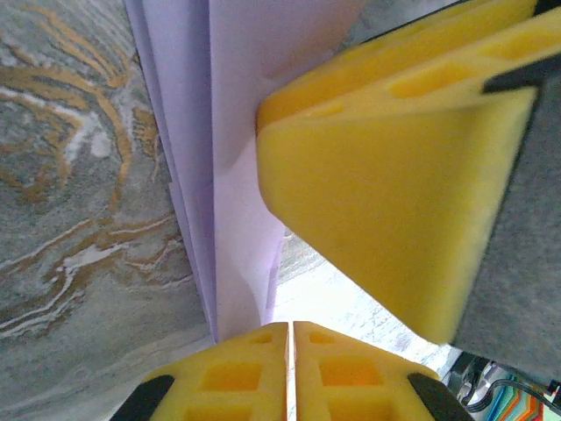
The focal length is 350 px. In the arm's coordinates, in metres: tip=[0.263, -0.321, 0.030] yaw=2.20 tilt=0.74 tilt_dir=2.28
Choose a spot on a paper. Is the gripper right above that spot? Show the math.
Paper: pixel (215, 56)
Where the gripper would land: (257, 315)
Error right in the image ≈ -0.009 m
Error up in the image ≈ 0.071 m
Image right, in the arm's axes = (cos(yaw), sin(yaw)) = (cos(2.20), sin(2.20)) = (-0.589, 0.808)
Image up, in the arm's axes = (-sin(yaw), cos(yaw)) = (-0.808, -0.589)
Move = error right · image right + error up · image up = -0.009 · (-0.589, 0.808) + 0.071 · (-0.808, -0.589) = (-0.052, -0.049) m
New position = tip + move = (0.263, -0.321) + (-0.052, -0.049) = (0.211, -0.370) m
Length of the move = √((-0.052)² + (-0.049)²) = 0.071 m
Lined up (within 0.02 m)? 0.071 ≥ 0.02, so no
